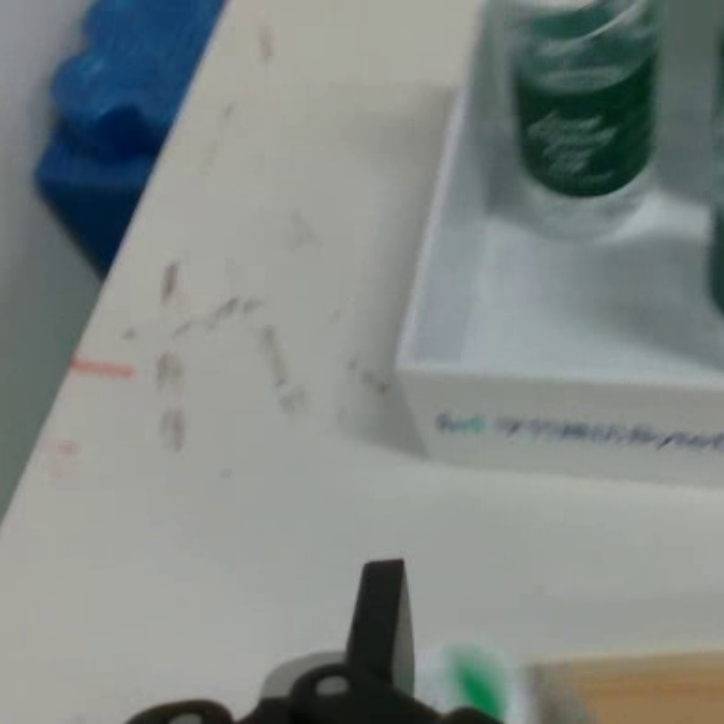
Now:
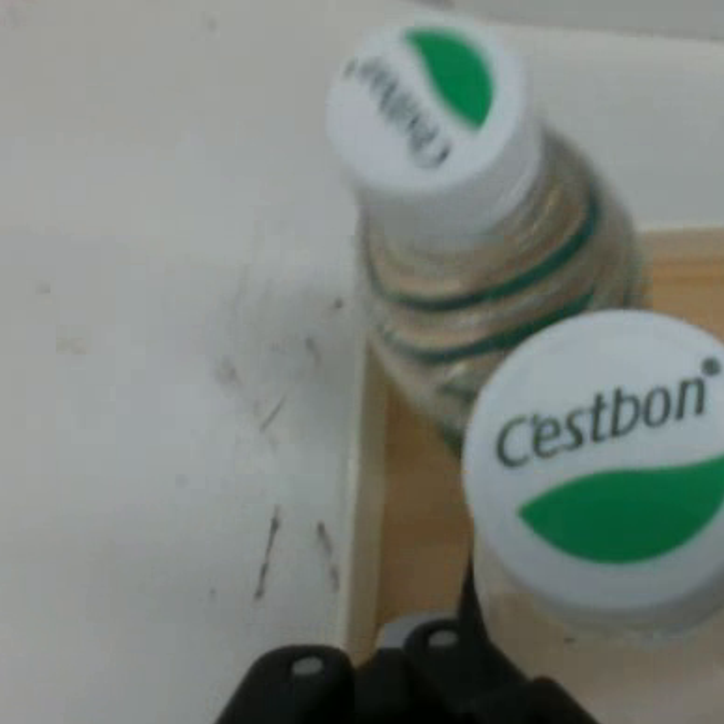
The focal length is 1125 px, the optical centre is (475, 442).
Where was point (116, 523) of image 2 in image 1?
out of view
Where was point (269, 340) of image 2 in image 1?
out of view
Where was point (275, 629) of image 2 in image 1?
out of view
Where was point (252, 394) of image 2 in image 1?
out of view
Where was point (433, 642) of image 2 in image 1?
on the gripper
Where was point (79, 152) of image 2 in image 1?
[110, 588]
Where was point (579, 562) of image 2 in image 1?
out of view
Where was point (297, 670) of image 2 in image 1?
on the gripper
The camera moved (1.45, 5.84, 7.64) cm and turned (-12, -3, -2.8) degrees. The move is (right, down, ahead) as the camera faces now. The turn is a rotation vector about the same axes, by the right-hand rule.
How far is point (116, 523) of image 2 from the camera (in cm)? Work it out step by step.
Match in image 1: out of view, so can't triangulate
Estimated depth ≈ 36.6 cm
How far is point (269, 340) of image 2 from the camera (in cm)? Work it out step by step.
Match in image 1: out of view, so can't triangulate
Estimated depth ≈ 37.7 cm
